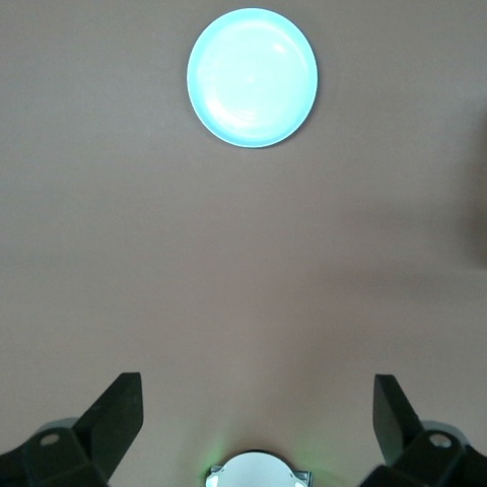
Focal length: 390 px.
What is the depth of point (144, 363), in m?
0.687
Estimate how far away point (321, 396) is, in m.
0.689
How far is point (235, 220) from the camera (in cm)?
62.1
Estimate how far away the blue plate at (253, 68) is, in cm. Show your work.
Real size ≈ 18.5 cm
Edge pixels: (187, 77), (317, 77)
Size in pixels = 317 − 187 = 130 px
Distance = focal length × real size ÷ size in pixels = 390 × 18.5 ÷ 130 = 55.5 cm
